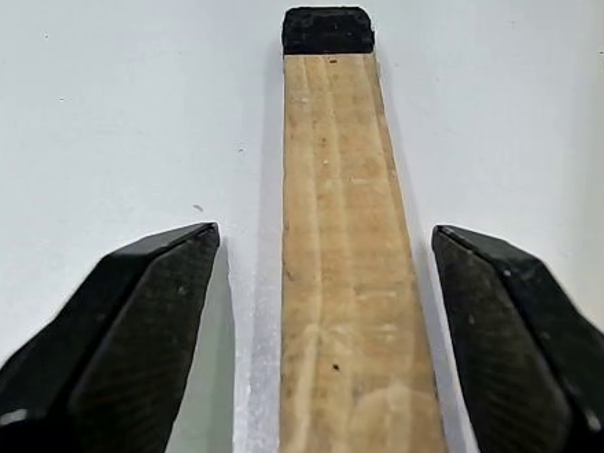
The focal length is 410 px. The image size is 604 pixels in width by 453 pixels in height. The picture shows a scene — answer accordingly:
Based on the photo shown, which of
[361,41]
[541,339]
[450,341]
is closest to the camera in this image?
[541,339]

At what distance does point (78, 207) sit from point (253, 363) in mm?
61

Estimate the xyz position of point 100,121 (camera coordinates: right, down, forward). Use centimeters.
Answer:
(-5.8, -3.1, 12.5)

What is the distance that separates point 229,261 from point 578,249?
0.087 metres

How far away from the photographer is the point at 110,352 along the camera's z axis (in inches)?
2.49

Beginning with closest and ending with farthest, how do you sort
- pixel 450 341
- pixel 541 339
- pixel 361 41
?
pixel 541 339 → pixel 450 341 → pixel 361 41

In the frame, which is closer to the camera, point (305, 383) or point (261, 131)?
point (305, 383)

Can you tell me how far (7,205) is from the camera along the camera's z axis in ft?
0.374

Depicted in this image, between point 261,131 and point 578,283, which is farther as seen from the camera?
point 261,131

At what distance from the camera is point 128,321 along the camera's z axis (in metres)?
0.067

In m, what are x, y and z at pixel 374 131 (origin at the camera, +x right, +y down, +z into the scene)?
(0.019, -0.025, 0.105)

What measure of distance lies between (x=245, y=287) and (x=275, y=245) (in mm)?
13

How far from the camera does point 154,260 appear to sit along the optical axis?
7.7 cm

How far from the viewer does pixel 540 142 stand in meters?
0.112

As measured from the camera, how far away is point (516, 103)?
0.118 metres

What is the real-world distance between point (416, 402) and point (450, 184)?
60mm

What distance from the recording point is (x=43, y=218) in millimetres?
111

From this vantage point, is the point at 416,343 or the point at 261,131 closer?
the point at 416,343

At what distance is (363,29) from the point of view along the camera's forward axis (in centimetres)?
12.2

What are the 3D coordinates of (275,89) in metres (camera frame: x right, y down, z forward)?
(-0.008, -0.043, 0.131)

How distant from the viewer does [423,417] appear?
0.070 metres

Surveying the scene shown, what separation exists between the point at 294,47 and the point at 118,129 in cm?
5.6
